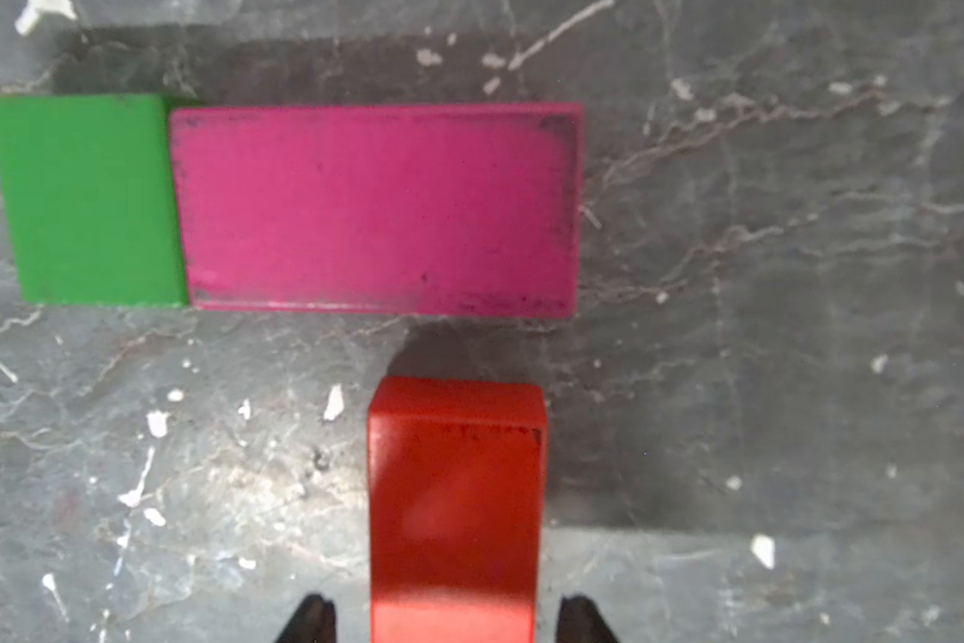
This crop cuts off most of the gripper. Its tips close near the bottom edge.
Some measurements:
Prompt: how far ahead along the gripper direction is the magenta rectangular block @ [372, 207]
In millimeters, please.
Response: 19 millimeters forward.

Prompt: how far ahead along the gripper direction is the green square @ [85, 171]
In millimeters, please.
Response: 23 millimeters forward.

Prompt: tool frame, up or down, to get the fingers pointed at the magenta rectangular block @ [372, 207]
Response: Move up.

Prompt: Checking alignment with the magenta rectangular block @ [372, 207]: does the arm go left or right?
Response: Easy: left.

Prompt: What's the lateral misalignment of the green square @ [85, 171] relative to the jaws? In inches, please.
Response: Probably 2.3 inches to the left.

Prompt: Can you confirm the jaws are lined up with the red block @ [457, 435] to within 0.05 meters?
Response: Yep

